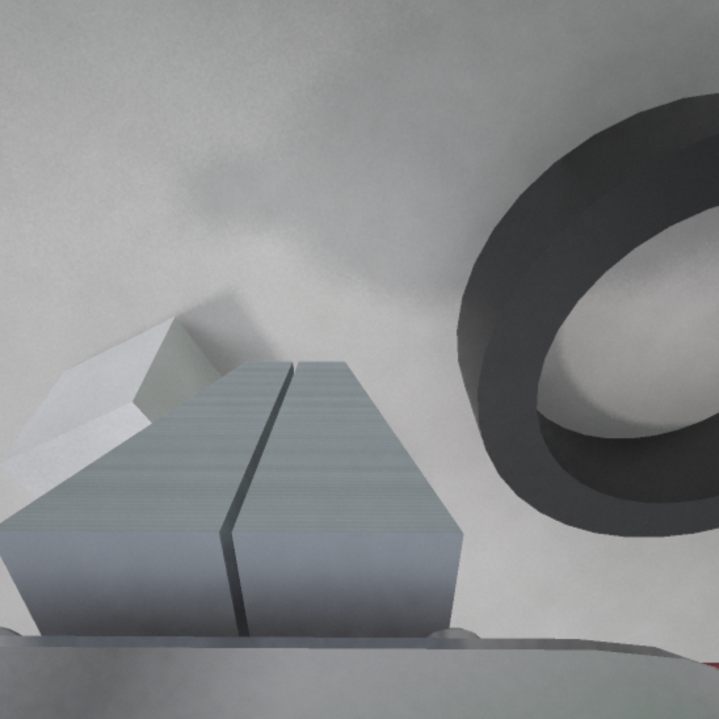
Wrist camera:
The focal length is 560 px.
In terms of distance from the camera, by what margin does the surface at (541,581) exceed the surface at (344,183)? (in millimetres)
75 mm
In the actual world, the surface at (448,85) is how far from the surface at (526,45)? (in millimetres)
16 mm
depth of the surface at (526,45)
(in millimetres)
105 mm
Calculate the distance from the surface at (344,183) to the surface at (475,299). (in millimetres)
37 mm
